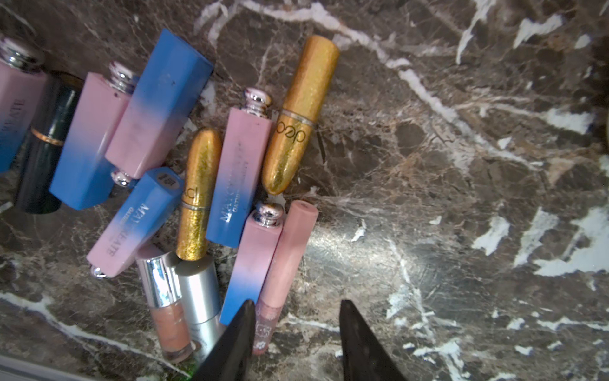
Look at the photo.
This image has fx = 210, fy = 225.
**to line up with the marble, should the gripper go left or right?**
Right

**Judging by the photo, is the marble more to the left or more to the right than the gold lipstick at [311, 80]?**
Right

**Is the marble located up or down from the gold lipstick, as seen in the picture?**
Down

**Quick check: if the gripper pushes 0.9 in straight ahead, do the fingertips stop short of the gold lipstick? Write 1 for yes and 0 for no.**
1

